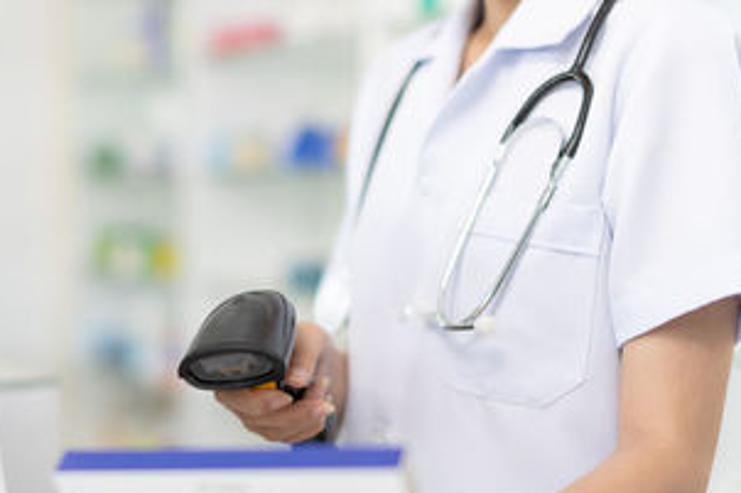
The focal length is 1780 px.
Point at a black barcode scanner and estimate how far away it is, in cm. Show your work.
Pixel: (244, 347)
Edges: (177, 369), (293, 334)
Size in the image = √((293 - 177)² + (369 - 334)²) = 121 px
Real size ≈ 7.6 cm
Depth = focal length · real size / size in the image = 1780 · 7.6 / 121 = 111.8 cm
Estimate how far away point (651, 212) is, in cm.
119.3
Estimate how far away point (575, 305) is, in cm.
127.1
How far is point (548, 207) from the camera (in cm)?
127.5
